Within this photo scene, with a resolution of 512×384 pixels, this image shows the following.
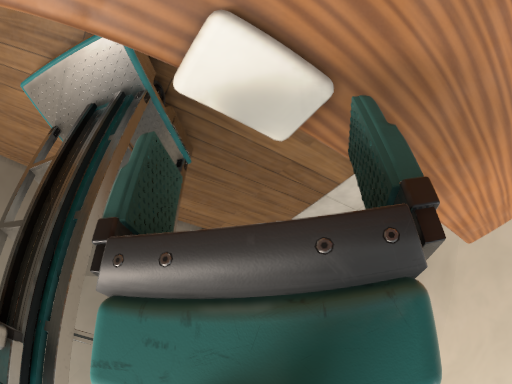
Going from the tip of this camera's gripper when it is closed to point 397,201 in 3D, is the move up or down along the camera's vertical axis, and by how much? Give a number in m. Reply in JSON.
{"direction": "down", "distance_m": 0.029}

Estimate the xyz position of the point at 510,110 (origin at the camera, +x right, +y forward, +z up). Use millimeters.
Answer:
(248, 159, 79)

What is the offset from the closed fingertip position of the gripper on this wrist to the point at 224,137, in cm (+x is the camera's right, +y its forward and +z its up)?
(-14.4, 104.3, 22.3)

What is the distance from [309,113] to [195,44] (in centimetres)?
8.3

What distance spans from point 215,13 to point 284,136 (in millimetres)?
94

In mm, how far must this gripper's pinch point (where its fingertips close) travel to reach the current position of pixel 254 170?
1232

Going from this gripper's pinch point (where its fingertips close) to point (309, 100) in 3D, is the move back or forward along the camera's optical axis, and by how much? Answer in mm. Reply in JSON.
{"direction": "forward", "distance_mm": 25}

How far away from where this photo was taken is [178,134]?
998 mm

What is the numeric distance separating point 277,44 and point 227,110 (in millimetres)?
52

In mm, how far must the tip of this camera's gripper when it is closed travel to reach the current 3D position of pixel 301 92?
48

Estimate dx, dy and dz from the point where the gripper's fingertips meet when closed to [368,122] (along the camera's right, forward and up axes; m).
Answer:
(0.045, -0.034, 0.001)

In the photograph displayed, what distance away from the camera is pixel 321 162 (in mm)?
1314

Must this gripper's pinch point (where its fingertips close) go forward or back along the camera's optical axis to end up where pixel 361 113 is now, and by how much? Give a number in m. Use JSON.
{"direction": "back", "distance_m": 0.030}

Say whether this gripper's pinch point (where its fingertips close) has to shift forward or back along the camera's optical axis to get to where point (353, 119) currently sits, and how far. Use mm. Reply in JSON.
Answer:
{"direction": "back", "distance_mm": 19}

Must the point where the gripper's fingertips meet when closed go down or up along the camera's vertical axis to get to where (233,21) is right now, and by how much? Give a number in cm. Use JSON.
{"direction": "up", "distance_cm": 6.2}

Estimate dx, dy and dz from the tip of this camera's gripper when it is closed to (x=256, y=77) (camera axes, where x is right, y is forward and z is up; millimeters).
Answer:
(0, 12, 40)

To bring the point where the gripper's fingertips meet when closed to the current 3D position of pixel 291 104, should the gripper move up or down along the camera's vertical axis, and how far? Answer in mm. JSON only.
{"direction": "up", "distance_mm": 29}

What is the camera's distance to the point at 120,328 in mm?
57

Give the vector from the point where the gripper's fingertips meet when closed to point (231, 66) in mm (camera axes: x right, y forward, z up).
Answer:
(-14, 5, 44)

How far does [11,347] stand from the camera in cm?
25.7
